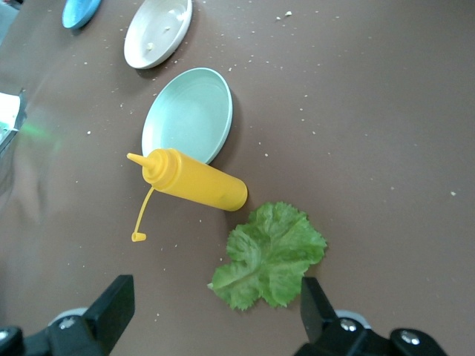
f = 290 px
Prompt: To swap the green lettuce leaf and the yellow mustard bottle at pixel x=174, y=173, which way should someone at the camera slide the yellow mustard bottle at pixel x=174, y=173, left or right?
Response: right

Prompt: Would a small rightward step of the gripper, as seen by the wrist camera, shrink its side-to-side gap to the green lettuce leaf?
Response: yes

Prompt: If you push the yellow mustard bottle at pixel x=174, y=173 sideways from its left side, as seen from the camera, does it move away from the gripper or toward the gripper?
Response: toward the gripper

Prompt: If pixels are streamed from the bottom row upward, does the green lettuce leaf arrive after the yellow mustard bottle at pixel x=174, y=173?
Response: no

Prompt: Sorting the yellow mustard bottle at pixel x=174, y=173 and the green lettuce leaf by pixel row counted from the top, largest first, which ends up first in the list: the yellow mustard bottle at pixel x=174, y=173 or the green lettuce leaf?
Response: the green lettuce leaf

